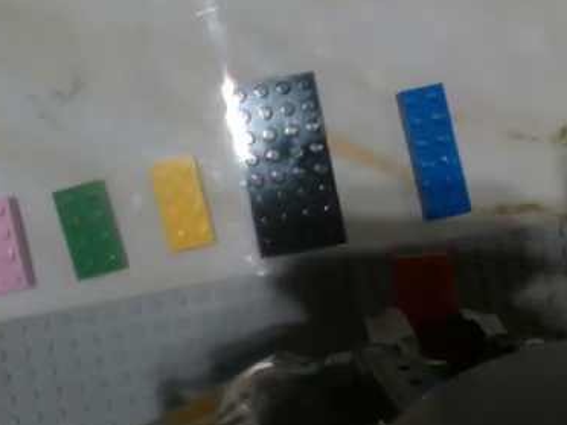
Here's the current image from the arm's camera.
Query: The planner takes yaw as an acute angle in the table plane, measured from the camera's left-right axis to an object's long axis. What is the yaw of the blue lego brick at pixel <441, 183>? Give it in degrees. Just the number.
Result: 76
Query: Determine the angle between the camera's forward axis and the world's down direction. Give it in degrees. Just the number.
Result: 3
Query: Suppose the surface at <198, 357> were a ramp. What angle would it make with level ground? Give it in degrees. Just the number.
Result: 0
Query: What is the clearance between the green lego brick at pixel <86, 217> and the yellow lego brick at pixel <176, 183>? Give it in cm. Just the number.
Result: 1.5
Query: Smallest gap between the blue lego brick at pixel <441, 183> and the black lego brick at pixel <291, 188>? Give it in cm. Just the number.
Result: 2.6
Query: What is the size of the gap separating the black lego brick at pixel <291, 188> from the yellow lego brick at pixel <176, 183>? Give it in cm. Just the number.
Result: 1.5
